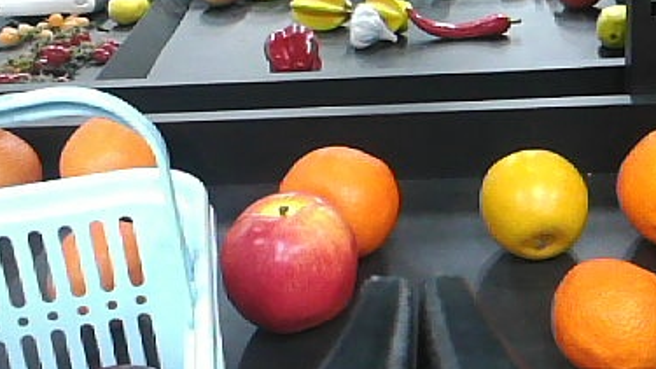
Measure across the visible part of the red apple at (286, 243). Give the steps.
Real size ≈ 9.7 cm
Opposite edges: (277, 193), (302, 329)
Size in the image = √((302 - 277)² + (329 - 193)²) = 138 px
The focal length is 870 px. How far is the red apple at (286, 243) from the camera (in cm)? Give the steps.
Distance = focal length × real size / size in the image = 870 × 9.7 / 138 = 61.2 cm
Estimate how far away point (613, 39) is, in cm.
112.5
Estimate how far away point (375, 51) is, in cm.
121.2
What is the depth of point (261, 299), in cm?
57.4
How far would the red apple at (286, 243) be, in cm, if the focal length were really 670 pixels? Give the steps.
Distance = focal length × real size / size in the image = 670 × 9.7 / 138 = 47.1 cm
